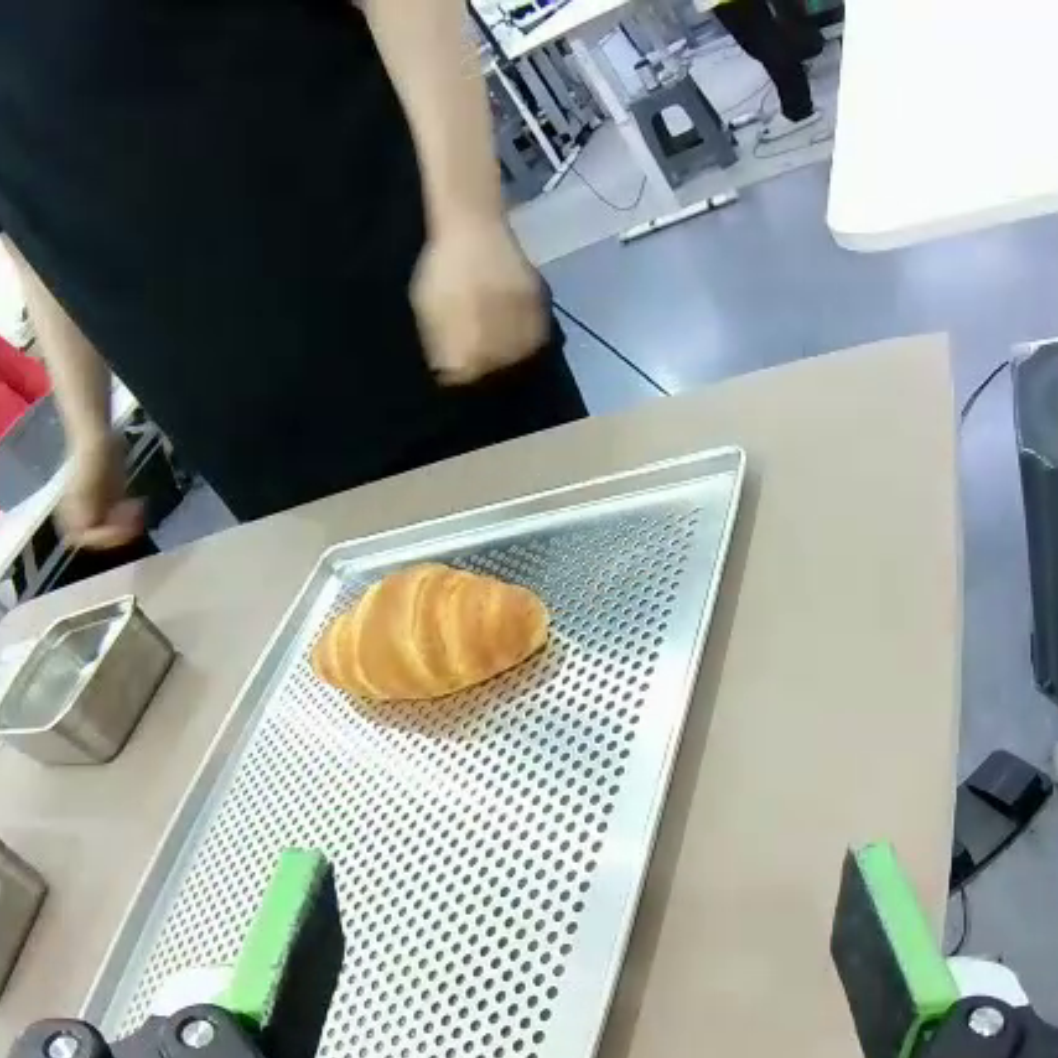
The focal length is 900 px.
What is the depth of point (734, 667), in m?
0.350
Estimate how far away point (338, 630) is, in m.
0.441
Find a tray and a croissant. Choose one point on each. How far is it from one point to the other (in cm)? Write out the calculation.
Tray: at (533, 868), depth ≈ 33.2 cm
Croissant: at (427, 633), depth ≈ 40.6 cm
Offset in the image plane ≈ 10.2 cm
Depth offset = 40.6 − 33.2 = 7.4 cm
Straight-line distance = √(offset in the image plane² + depth offset²) = √(10.2² + 7.4²) = 12.6 cm
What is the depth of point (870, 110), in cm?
69.6
